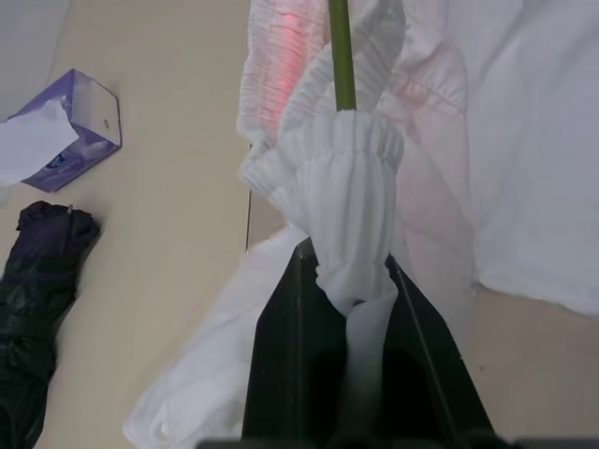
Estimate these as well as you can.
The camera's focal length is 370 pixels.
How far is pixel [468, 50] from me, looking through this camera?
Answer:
10.0 in
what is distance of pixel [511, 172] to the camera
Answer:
8.6 in
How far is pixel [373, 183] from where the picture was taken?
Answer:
2.6 in
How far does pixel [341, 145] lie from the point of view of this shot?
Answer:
2.6 in
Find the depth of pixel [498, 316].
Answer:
7.8 in
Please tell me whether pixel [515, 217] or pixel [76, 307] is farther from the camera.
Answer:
pixel [76, 307]
